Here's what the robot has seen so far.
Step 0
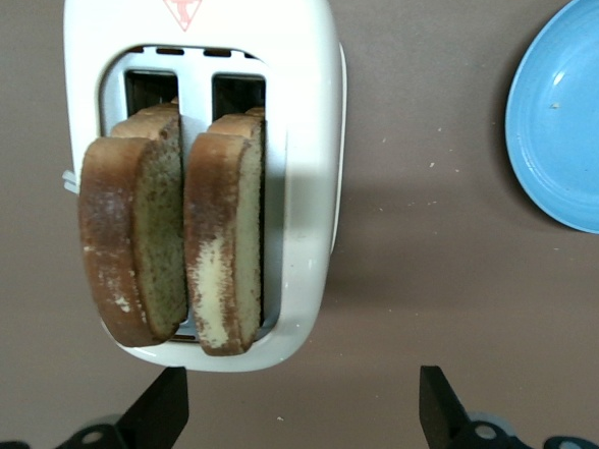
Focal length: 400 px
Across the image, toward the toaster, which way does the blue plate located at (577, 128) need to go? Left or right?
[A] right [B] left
[B]
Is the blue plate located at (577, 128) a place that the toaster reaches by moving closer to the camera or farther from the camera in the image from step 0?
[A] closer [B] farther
[B]
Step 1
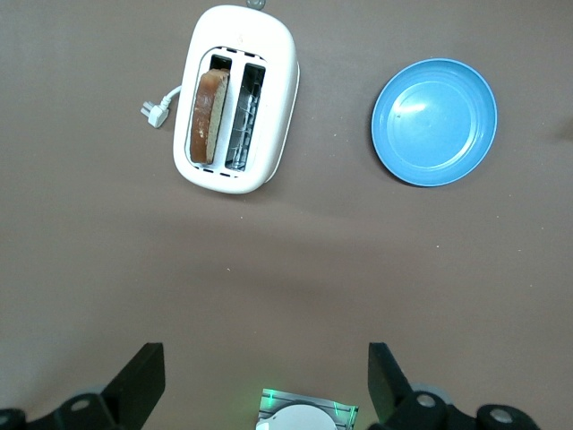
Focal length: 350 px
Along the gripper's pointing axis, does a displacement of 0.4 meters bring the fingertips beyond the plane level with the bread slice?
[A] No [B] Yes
[B]
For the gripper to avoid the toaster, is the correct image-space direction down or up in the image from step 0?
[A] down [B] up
[A]
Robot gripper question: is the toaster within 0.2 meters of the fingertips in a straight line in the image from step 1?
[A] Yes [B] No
[B]
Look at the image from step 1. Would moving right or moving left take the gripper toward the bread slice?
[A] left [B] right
[A]
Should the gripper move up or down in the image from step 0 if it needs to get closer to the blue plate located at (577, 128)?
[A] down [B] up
[B]
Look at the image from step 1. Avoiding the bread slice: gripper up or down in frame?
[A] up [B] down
[B]
